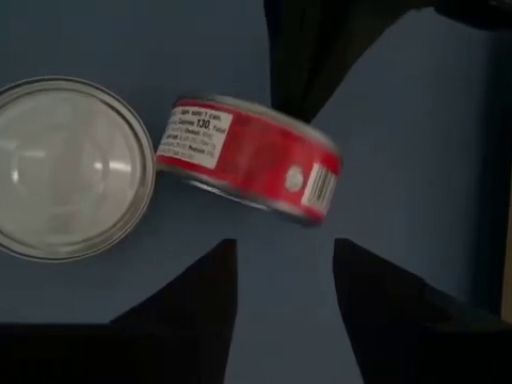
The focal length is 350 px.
Is the robot's tool lined up with the barcode label near column 319, row 190, allowing 30 mm of error? (yes/no)

yes

40 mm forward along the gripper axis — would that still leave it short of the red-sided can near column 253, row 155? (yes/no)

no

gripper-frame offset to the plain silver-topped can near column 53, row 158? Answer in millimetres.

The fingertips will meet the plain silver-topped can near column 53, row 158 after a gripper-frame move of 101 mm left, 15 mm up and 58 mm forward.

The red-sided can near column 253, row 155 is the target. How far do I shift sideways and vertically to align? Answer in millimetres.

To aim the arm at the red-sided can near column 253, row 155, jog it 10 mm left and 28 mm up.

how much further does the gripper need to advance to be level with the barcode label near column 319, row 190
Answer in millimetres.

Along where the gripper points, the separation between its tips and the barcode label near column 319, row 190 is 18 mm.

